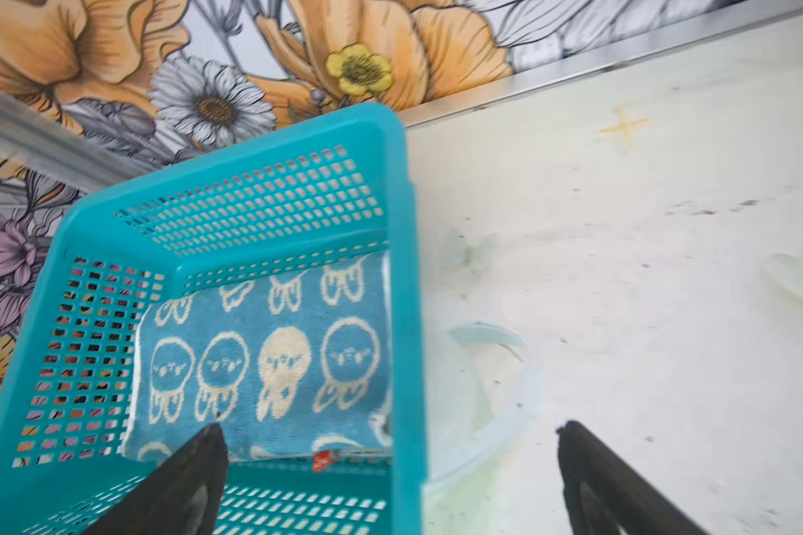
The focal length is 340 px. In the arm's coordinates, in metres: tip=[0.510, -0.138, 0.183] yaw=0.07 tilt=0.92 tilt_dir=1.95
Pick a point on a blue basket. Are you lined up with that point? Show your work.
Blue basket: at (300, 198)
Going straight down, the gripper lands at: (479, 421)
Error right in the image: about -0.123 m
Error up in the image: about 0.162 m
Image right, in the arm's axes = (cos(yaw), sin(yaw)) = (cos(0.07), sin(0.07)) = (0.998, 0.070)
Image up, in the arm's axes = (-sin(yaw), cos(yaw)) = (-0.070, 0.998)
Move = error right * image right + error up * image up = -0.123 * (0.998, 0.070) + 0.162 * (-0.070, 0.998) = (-0.134, 0.153) m
Target = tip + move = (0.510, -0.138) + (-0.134, 0.153) = (0.376, 0.015) m
Distance to move = sqrt((-0.134)^2 + 0.153^2) = 0.203 m
Lined up (within 0.02 m)? 0.203 >= 0.02, so no
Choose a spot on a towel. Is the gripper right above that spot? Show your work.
Towel: at (263, 355)
Going straight down, the gripper lands at: (479, 421)
Error right in the image: about -0.162 m
Error up in the image: about 0.046 m
Image right, in the arm's axes = (cos(yaw), sin(yaw)) = (cos(0.07), sin(0.07)) = (0.998, 0.070)
Image up, in the arm's axes = (-sin(yaw), cos(yaw)) = (-0.070, 0.998)
Move = error right * image right + error up * image up = -0.162 * (0.998, 0.070) + 0.046 * (-0.070, 0.998) = (-0.165, 0.035) m
Target = tip + move = (0.510, -0.138) + (-0.165, 0.035) = (0.345, -0.103) m
Distance to move = sqrt((-0.165)^2 + 0.035^2) = 0.169 m
Lined up (within 0.02 m)? 0.169 >= 0.02, so no
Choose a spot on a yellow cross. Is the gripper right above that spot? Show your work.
Yellow cross: at (626, 125)
Going straight down, the gripper lands at: (479, 421)
Error right in the image: about 0.133 m
Error up in the image: about 0.195 m
Image right, in the arm's axes = (cos(yaw), sin(yaw)) = (cos(0.07), sin(0.07)) = (0.998, 0.070)
Image up, in the arm's axes = (-sin(yaw), cos(yaw)) = (-0.070, 0.998)
Move = error right * image right + error up * image up = 0.133 * (0.998, 0.070) + 0.195 * (-0.070, 0.998) = (0.119, 0.204) m
Target = tip + move = (0.510, -0.138) + (0.119, 0.204) = (0.629, 0.066) m
Distance to move = sqrt(0.119^2 + 0.204^2) = 0.236 m
Lined up (within 0.02 m)? 0.236 >= 0.02, so no
